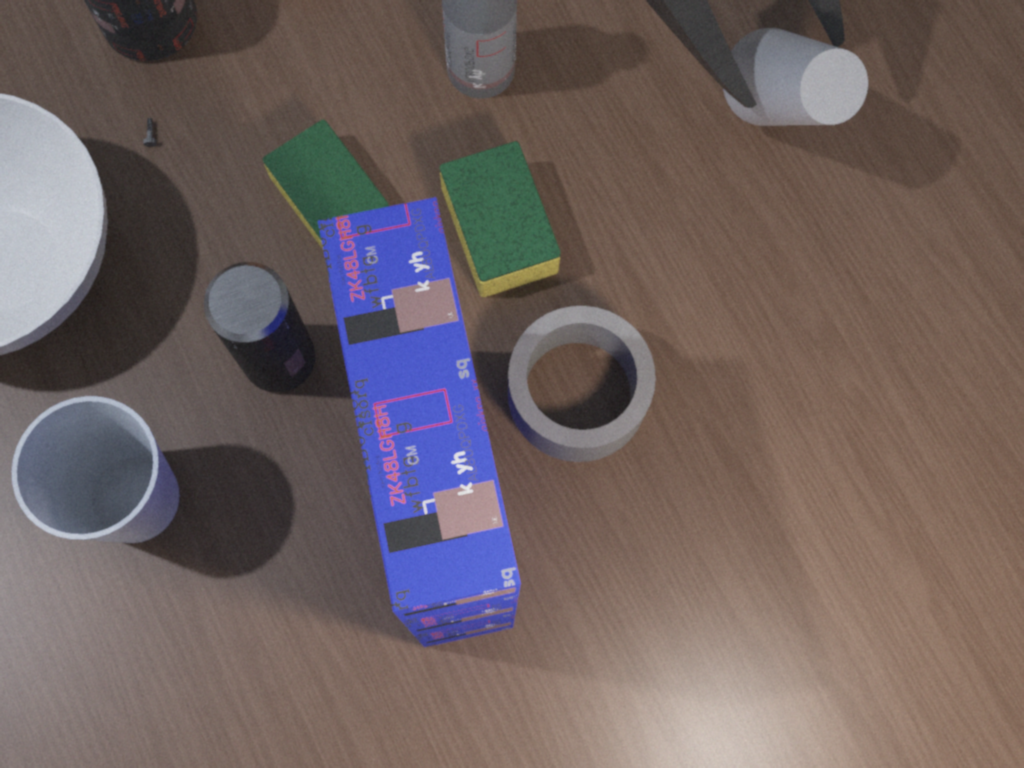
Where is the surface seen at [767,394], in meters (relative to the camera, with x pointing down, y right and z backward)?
(0.008, 0.184, -0.937)

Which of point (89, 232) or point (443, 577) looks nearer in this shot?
point (443, 577)

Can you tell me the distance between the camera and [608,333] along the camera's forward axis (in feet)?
2.969

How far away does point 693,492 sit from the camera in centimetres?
91.8

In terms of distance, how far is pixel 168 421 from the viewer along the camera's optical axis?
0.927m

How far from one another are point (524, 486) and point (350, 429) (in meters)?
0.131

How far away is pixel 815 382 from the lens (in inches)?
37.01

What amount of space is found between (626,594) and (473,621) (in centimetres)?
16.4

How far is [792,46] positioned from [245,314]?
408 mm

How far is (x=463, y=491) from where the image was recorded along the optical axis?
631 millimetres

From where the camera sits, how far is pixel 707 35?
86.9 centimetres

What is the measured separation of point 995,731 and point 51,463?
2.143 ft

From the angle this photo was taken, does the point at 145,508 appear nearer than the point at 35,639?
Yes

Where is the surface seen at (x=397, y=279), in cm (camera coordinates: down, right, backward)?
(-5.3, -5.8, -65.9)

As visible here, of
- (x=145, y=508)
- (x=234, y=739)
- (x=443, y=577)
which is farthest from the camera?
(x=234, y=739)

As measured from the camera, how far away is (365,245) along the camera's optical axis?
66.3 centimetres

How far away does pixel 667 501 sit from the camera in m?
0.916
